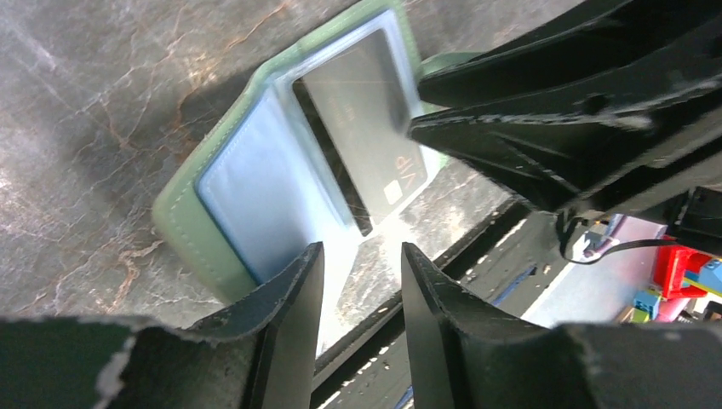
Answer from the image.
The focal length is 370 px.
Is the separation between the dark credit card near 365,128 and the tool tip below 30 mm?
No.
